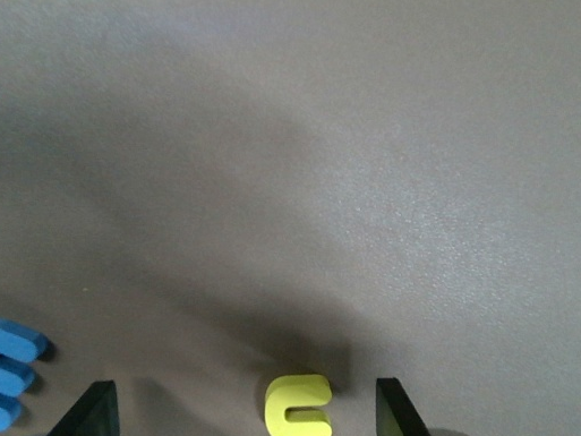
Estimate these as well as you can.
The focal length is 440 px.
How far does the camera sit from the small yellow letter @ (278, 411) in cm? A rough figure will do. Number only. 15
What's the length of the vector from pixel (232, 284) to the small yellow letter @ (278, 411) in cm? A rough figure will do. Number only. 5
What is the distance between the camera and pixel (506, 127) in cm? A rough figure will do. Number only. 16
